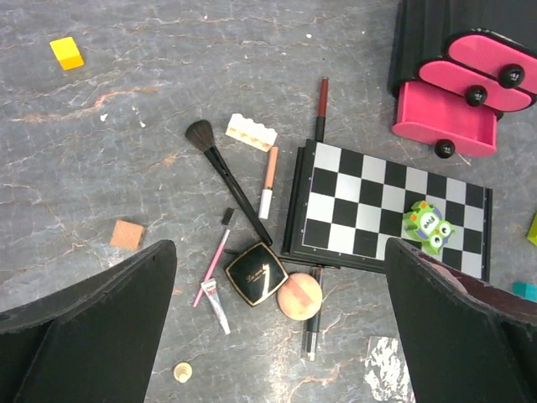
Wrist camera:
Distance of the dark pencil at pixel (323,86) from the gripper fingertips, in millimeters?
Something like 446 mm.
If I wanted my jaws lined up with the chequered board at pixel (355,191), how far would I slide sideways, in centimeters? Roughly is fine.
I'd say 10 cm to the right.
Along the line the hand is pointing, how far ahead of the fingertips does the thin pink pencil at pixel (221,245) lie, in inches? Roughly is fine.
The thin pink pencil at pixel (221,245) is 7 in ahead.
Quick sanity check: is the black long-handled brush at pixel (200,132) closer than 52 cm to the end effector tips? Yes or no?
Yes.
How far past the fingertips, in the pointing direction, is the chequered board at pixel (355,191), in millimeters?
About 249 mm.
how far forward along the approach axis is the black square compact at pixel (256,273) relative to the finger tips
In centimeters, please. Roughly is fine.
I'd say 14 cm.
